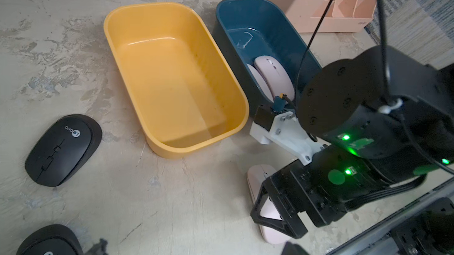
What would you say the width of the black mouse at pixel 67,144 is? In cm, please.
6.1
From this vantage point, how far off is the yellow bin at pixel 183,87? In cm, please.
36.5
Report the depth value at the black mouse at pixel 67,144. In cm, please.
25.7
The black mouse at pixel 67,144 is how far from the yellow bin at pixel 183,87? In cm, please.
19.4
